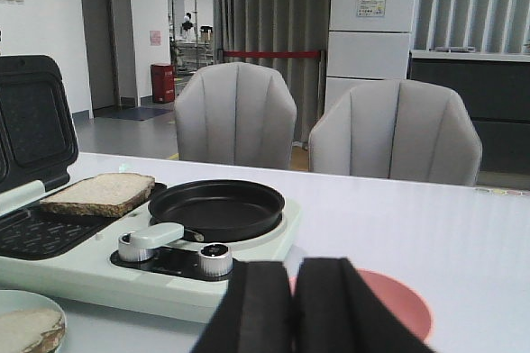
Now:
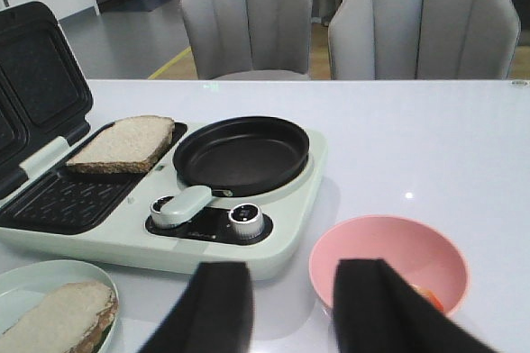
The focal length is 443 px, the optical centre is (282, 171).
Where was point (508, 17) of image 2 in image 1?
[472, 140]
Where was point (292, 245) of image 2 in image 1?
hidden
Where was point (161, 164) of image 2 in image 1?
[136, 212]
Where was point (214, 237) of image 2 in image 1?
[179, 272]
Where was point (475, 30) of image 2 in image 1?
[442, 150]
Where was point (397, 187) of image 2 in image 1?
[366, 260]
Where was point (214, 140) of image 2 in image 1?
[192, 197]
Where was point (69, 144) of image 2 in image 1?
[46, 189]
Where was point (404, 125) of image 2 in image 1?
[375, 212]
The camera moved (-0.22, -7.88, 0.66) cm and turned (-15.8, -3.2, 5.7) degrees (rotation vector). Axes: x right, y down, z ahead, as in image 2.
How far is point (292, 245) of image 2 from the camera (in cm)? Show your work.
Same point in image 1: hidden, so can't triangulate
Estimated depth: about 41.7 cm
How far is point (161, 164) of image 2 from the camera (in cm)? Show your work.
Same point in image 1: (136, 212)
Lens distortion: small
Without the rotation = (136, 212) rotated by (15.8, 3.2, -5.7) degrees = (161, 102)
Disparity in y = 102 - 164 = -62 px
Pixels from centre = 102 - 171 = -69 px
Depth = (focal length * move down - pixels from centre * move ahead) / disparity = (443 * (-7.88) - (-69) * 0.66) / (-62) = (-3490.84 - (-45.54)) / (-62) = -3445.3 / (-62) = 55.6 cm
